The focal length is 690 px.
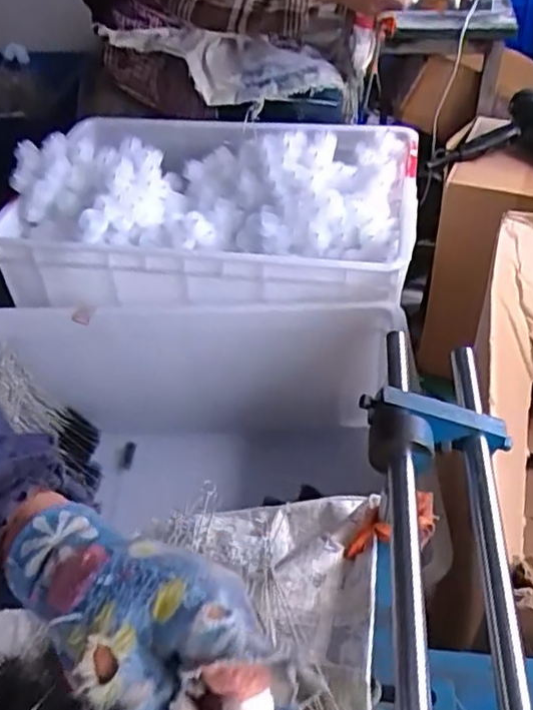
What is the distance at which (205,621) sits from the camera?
246 millimetres

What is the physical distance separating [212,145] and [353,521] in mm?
838

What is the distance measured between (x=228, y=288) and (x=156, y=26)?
0.67 metres

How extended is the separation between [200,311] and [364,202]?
0.920 ft

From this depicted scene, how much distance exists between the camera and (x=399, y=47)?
1350mm

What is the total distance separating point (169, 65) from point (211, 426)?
711 mm

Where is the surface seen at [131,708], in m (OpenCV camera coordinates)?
(-0.049, 0.127, 0.245)

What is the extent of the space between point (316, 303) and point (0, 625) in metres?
0.60

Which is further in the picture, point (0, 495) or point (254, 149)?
point (254, 149)

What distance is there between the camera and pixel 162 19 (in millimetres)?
1294

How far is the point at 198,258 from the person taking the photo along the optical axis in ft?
3.10

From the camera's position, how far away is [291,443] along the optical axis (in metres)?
1.05

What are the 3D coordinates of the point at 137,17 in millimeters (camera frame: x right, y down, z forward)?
(-249, -653, 1329)

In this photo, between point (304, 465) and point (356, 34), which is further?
point (356, 34)

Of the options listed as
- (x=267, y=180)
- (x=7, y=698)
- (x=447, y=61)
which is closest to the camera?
(x=7, y=698)

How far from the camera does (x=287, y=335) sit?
3.122ft

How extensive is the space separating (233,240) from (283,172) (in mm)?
128

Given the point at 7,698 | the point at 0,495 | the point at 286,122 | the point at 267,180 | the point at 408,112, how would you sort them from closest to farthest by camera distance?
the point at 0,495, the point at 7,698, the point at 267,180, the point at 286,122, the point at 408,112

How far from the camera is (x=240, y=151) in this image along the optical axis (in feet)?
3.58

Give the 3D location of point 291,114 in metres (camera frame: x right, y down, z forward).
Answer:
(0.044, -0.433, 1.241)

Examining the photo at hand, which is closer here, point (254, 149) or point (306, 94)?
point (254, 149)

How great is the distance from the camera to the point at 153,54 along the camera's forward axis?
1.30 metres

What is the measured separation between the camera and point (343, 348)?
954 millimetres
